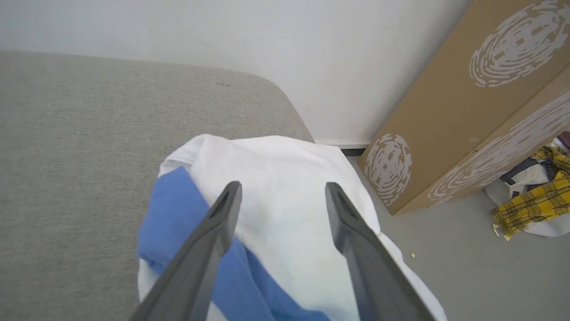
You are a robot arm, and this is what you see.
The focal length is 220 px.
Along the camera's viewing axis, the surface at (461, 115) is 50.6 cm out.
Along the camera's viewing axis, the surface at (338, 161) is 20.3 cm out.
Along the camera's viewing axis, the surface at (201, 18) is 41.3 cm out.
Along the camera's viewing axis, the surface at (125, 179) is 17.2 cm out.
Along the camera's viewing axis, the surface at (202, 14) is 40.8 cm out.
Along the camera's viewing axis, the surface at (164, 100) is 26.2 cm out.
